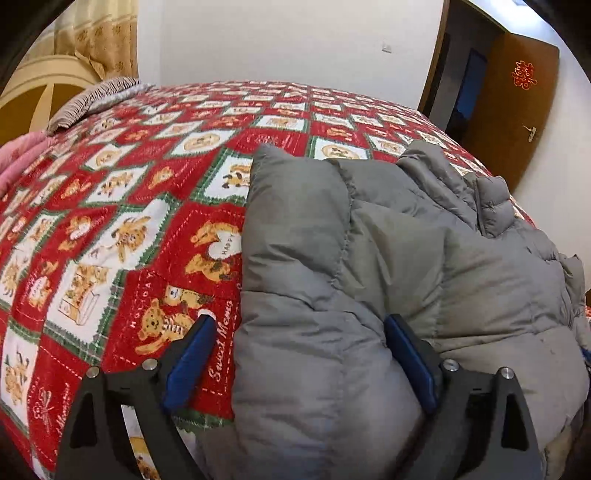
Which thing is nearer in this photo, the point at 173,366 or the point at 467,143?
the point at 173,366

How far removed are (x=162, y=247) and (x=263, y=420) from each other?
0.13 m

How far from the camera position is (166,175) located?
0.21 m

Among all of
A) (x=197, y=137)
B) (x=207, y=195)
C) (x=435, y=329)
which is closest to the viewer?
(x=435, y=329)

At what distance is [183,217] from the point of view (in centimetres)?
16.8

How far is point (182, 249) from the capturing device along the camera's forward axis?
14.8 centimetres

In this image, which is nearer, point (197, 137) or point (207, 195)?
point (207, 195)

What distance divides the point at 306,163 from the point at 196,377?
17.0cm

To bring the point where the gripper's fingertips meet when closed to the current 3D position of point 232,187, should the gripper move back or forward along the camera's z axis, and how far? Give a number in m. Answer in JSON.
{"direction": "forward", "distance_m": 0.067}

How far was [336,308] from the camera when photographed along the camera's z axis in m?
0.12

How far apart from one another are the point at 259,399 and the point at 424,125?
88.7 cm

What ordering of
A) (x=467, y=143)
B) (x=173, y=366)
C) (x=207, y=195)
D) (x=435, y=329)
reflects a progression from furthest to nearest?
(x=467, y=143)
(x=207, y=195)
(x=435, y=329)
(x=173, y=366)

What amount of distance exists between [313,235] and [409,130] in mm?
591

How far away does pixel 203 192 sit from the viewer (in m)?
0.19

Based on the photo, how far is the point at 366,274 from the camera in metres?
0.13

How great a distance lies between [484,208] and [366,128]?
29.6 centimetres

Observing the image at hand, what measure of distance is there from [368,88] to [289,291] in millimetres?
2080

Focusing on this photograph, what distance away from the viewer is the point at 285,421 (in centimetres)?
7.3

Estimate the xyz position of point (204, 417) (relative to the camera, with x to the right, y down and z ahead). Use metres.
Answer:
(-0.045, 0.080, 0.083)

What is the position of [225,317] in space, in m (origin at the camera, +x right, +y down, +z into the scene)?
(-0.040, 0.036, 0.122)

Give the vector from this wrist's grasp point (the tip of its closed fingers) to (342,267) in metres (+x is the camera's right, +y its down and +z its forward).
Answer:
(0.028, -0.026, 0.004)

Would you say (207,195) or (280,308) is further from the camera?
(207,195)

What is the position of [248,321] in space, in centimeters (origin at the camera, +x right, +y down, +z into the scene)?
(-2.3, 3.3, 10.5)

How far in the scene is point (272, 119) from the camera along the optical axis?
1.129 feet

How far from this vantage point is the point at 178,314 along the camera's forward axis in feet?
0.39

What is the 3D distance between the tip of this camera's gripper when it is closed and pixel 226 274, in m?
0.05

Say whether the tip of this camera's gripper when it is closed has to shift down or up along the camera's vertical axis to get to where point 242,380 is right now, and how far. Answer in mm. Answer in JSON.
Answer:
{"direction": "down", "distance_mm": 22}
